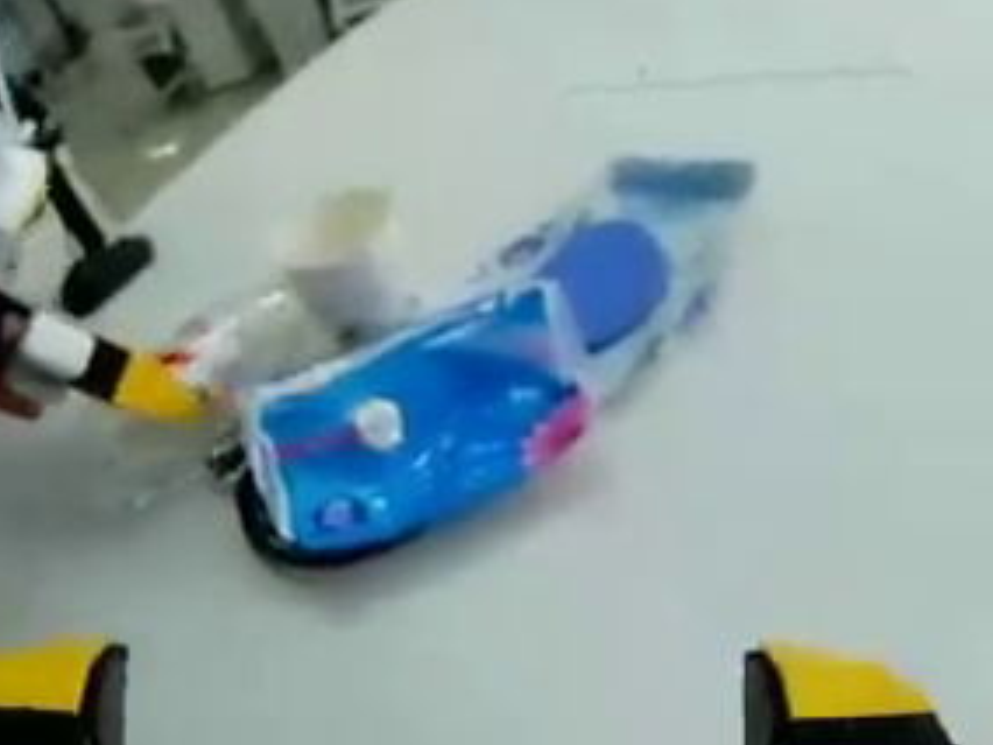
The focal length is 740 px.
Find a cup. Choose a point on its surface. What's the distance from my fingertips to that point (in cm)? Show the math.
Where the fingertips would meet: at (476, 605), depth ≈ 12.8 cm
Cup: at (354, 306), depth ≈ 34.6 cm
Forward = object depth - fingertip depth = 34.6 - 12.8 = 21.8 cm
Right of the fingertips ≈ -3.9 cm
Down from the fingertips ≈ -5.4 cm
Total distance = sqrt(forward^2 + right^2 + down^2) = sqrt(21.8^2 + (-3.9)^2 + (-5.4)^2) = 22.8 cm
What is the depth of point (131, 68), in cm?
423.5
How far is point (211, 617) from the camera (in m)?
0.292
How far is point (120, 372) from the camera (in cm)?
32.2
